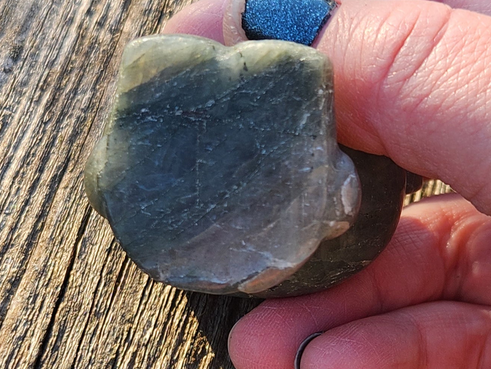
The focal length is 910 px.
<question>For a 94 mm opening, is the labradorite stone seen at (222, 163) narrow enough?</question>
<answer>yes</answer>
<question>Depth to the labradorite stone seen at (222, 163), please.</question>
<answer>130 mm</answer>
